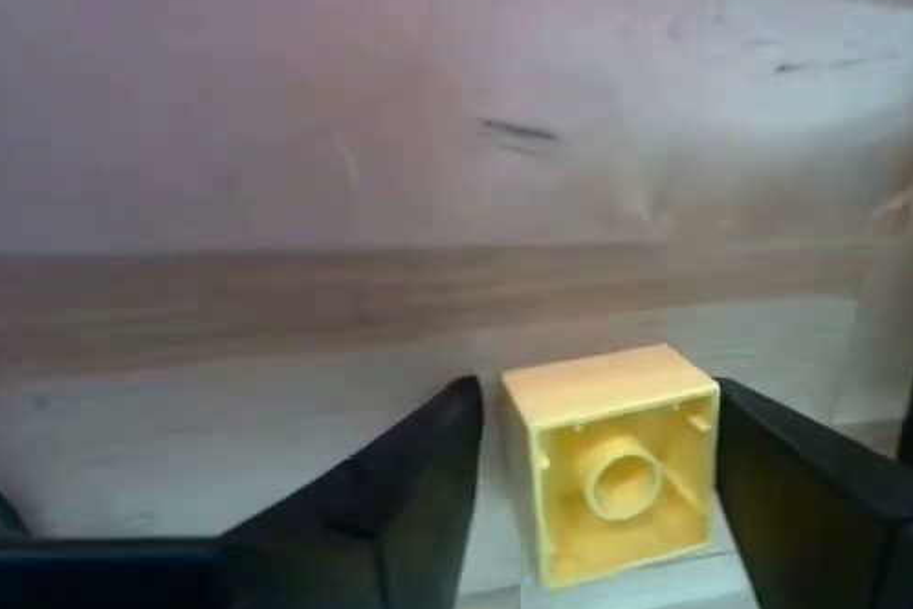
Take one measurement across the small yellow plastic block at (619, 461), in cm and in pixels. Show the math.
Real size ≈ 3.6 cm
Edges: (602, 356), (637, 564)
Size in pixels = √((637 − 602)² + (564 − 356)²) = 211 px
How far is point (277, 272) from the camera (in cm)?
9.1
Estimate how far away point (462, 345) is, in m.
0.10
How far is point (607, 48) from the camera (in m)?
0.09
